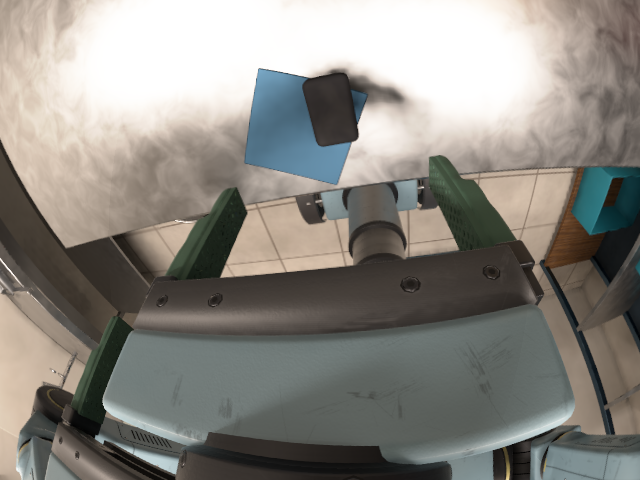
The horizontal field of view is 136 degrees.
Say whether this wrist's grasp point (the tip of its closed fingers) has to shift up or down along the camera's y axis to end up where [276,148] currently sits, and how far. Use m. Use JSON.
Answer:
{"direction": "up", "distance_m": 0.085}

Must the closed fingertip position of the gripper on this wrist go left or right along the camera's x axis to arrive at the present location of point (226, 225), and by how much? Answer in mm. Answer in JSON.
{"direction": "left", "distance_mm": 56}

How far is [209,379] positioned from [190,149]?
360mm

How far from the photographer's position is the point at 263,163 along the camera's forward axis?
340 millimetres

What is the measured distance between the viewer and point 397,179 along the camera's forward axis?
0.347 m

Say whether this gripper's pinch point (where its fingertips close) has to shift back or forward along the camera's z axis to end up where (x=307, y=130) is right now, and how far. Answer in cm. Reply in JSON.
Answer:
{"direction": "forward", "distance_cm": 15.8}

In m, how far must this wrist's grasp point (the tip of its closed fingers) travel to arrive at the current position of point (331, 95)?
0.155

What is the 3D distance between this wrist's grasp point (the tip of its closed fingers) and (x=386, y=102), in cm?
19.6

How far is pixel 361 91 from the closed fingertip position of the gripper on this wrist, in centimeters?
19.1

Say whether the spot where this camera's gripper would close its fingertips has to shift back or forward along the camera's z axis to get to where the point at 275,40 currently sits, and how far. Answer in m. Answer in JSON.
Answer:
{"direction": "forward", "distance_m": 0.088}

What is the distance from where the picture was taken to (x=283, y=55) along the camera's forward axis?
25.0 centimetres

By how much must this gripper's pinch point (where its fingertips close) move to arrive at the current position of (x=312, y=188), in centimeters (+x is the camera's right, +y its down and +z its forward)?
(-1.7, -4.0, 21.7)

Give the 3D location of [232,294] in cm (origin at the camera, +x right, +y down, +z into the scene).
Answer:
(-2.3, 1.5, 6.9)

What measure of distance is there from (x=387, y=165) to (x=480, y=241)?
27.4 cm

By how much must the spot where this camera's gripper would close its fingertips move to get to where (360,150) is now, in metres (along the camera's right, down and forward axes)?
(0.044, -0.081, 0.175)

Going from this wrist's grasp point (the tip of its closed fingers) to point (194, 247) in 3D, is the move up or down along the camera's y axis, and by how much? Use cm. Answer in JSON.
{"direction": "down", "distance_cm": 3.5}

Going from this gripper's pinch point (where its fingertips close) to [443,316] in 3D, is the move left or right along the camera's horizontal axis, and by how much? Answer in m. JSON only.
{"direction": "right", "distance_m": 0.019}

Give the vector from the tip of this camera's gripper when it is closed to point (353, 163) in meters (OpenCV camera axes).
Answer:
(0.037, -0.068, 0.188)

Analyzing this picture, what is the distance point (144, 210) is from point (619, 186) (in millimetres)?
2413

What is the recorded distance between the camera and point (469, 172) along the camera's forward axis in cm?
32.7
